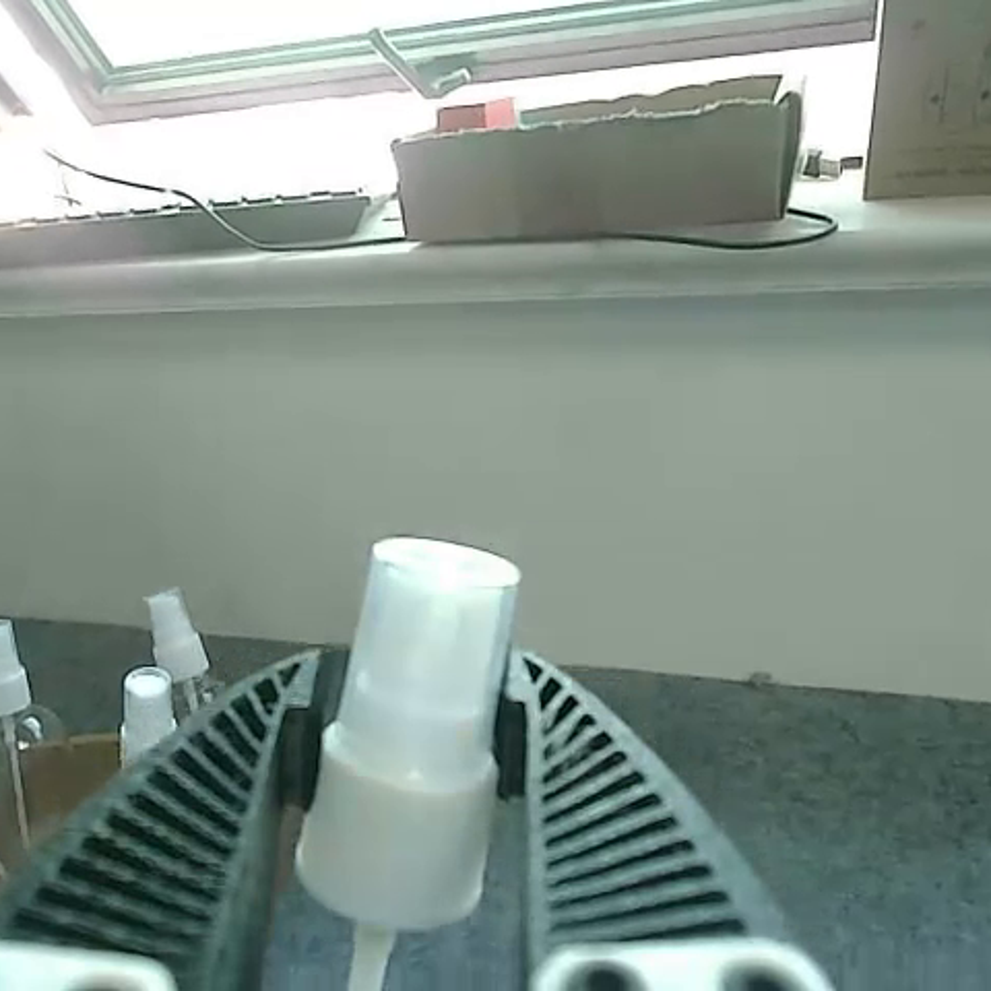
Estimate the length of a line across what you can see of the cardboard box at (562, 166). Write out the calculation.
True size: about 17.7 cm
Edges: (402, 181), (797, 145)
Size in the image = sqrt((797 - 402)^2 + (181 - 145)^2) = 397 px
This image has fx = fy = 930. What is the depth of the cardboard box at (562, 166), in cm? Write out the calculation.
Distance from the camera = focal length * true size / size in the image = 930 * 17.7 / 397 = 41.5 cm
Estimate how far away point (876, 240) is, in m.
0.395
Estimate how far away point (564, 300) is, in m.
0.476
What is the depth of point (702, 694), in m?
0.532
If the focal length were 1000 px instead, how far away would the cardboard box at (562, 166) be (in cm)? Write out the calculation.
Distance from the camera = focal length * true size / size in the image = 1000 * 17.7 / 397 = 44.6 cm
